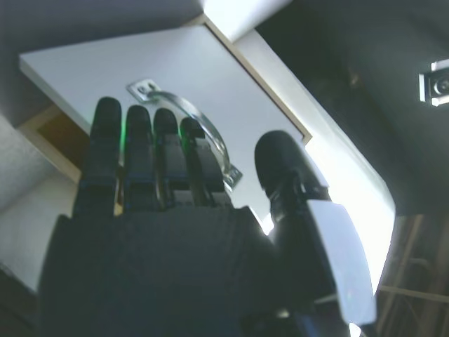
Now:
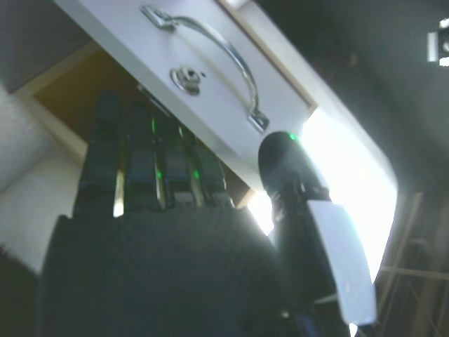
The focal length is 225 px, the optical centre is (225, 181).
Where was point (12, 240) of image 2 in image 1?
[10, 258]
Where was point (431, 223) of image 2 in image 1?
[432, 243]
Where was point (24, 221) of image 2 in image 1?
[22, 240]
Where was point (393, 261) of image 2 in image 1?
[393, 281]
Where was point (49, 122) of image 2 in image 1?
[50, 155]
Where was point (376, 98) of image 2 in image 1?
[374, 123]
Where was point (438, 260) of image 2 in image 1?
[439, 281]
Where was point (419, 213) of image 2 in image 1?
[420, 233]
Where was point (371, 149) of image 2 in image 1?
[368, 174]
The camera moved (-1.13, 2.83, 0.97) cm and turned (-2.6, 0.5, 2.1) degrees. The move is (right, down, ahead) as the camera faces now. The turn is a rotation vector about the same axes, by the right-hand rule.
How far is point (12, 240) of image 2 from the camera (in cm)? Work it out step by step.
In image 1: (10, 258)
Lens distortion: too large to triangulate
Depth by eye ~ 32.6 cm
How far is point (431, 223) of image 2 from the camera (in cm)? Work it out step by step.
In image 1: (432, 243)
Lens distortion: too large to triangulate
Depth by eye ~ 230.6 cm
